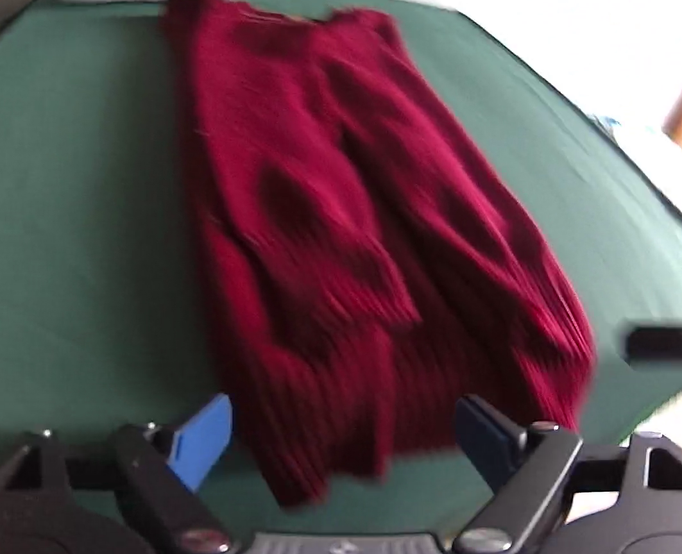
**Please report the distance between the lens and the green worktop at column 12, row 245. (Unit: mm) Reply in plain English.**
219 millimetres.

**Could you estimate how far the point at column 518, row 456 is from the camera? (Unit: mm) Reply in plain English.**
97 millimetres.

**I'd like the distance from the camera to the point at column 161, row 170. (Unit: mm) Reply in plain English.**
I'd say 290 millimetres.

**What is the direct line distance between the point at column 482, row 243 and the green worktop at column 12, row 245? (Unit: mm) Reply in plain English.**
Best guess: 260 millimetres.

**Tell me how far into the scene the point at column 483, row 251 sits, measured from the camera. (Unit: mm) Reply in plain English.**
I'd estimate 255 millimetres.

**Which object lies further away from the lens, the point at column 468, row 279 or the point at column 520, row 500? Reply in plain English.**
The point at column 468, row 279 is farther.

**Work out how far the point at column 482, row 243 is from the camera's viewpoint. (Unit: mm) Reply in plain English.**
It's 258 millimetres away.

**i need the depth for the point at column 296, row 215
(Unit: mm) Reply in plain English.**
It's roughly 246 millimetres from the lens.

